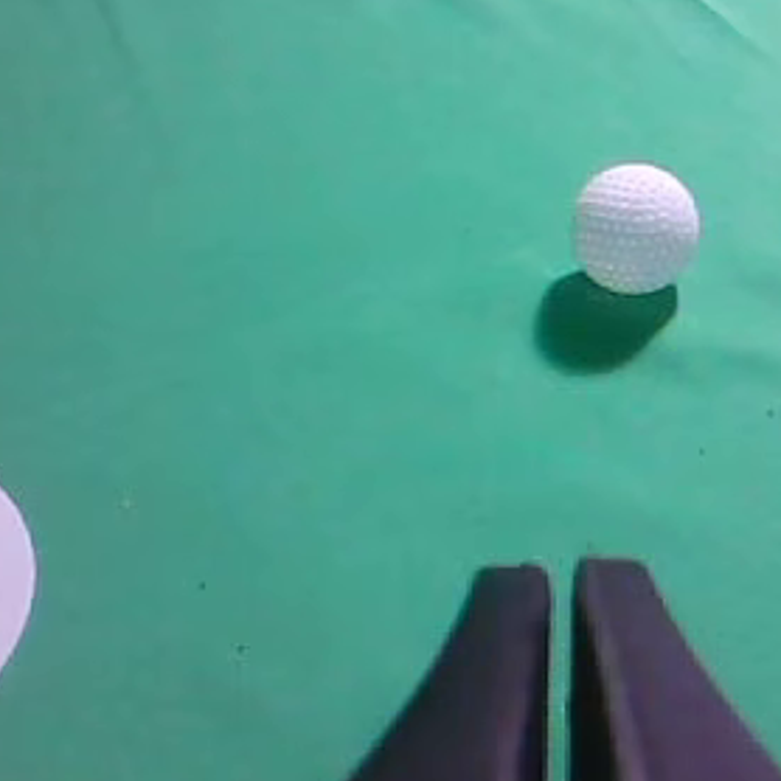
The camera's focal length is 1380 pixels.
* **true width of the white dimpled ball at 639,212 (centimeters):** 4
